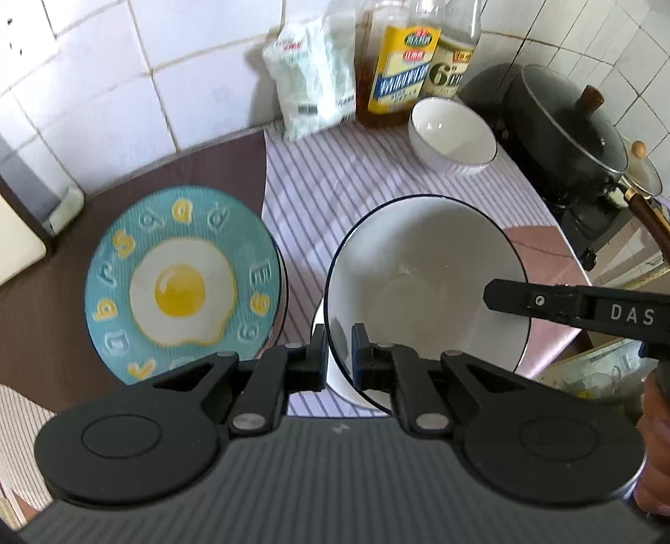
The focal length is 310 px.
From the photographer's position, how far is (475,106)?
0.53m

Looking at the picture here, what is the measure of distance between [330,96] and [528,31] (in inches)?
16.27

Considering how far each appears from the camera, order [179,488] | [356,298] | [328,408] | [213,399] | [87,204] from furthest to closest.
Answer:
1. [87,204]
2. [328,408]
3. [356,298]
4. [213,399]
5. [179,488]

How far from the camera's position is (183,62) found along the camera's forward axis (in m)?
0.24

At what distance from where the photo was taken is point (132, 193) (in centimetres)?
31.0

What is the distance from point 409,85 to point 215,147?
0.25m

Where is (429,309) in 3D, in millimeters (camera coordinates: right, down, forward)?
(51, 25, 170)

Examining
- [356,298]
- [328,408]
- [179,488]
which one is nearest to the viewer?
[179,488]

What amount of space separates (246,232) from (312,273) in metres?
0.07

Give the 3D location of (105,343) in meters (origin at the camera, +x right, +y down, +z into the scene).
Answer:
(-0.201, 0.069, 0.211)

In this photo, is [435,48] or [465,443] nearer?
[465,443]

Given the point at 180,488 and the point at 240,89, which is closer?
the point at 180,488

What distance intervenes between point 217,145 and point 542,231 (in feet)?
1.45

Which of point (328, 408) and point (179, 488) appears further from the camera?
point (328, 408)

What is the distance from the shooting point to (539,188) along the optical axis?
416 millimetres

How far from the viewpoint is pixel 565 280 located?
13.53 inches

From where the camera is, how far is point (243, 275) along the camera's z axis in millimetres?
266

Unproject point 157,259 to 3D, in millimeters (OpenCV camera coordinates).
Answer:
(-171, -5, 263)

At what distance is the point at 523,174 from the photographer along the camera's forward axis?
404 mm

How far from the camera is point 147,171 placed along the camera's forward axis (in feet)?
1.06

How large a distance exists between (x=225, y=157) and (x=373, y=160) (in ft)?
0.59

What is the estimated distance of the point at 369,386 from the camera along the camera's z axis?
0.320ft

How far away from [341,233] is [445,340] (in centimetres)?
18.1
